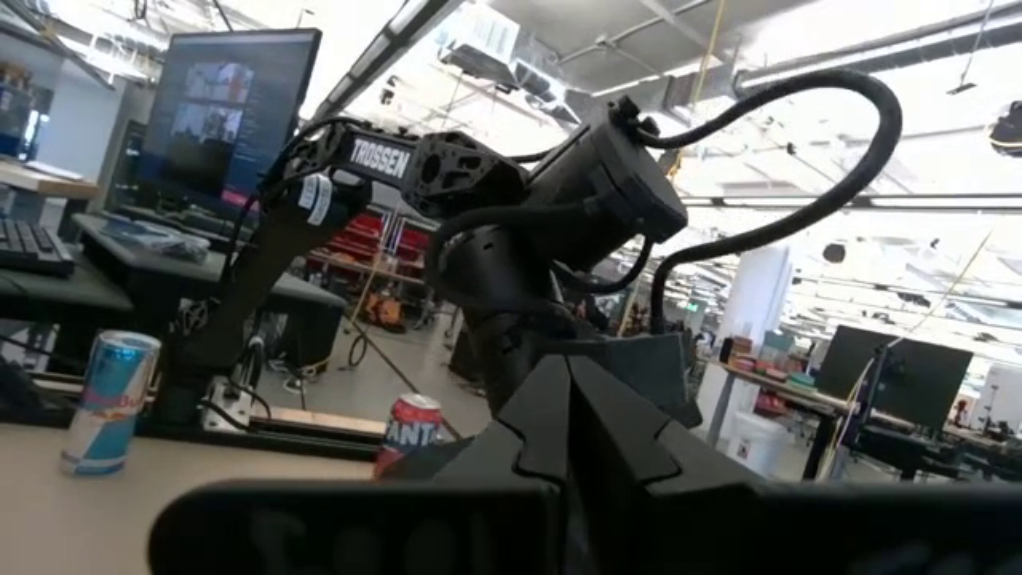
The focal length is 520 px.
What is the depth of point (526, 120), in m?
5.263
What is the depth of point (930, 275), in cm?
443.5
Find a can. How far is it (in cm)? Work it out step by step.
Location: (125, 352)
Endpoints: (89, 474), (131, 333)
Size in pixels = sqrt((131 - 89)**2 + (474 - 333)**2) = 147 px
True size ~ 14.1 cm
Depth = focal length * true size / size in pixels = 520 * 14.1 / 147 = 49.9 cm
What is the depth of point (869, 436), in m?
2.702
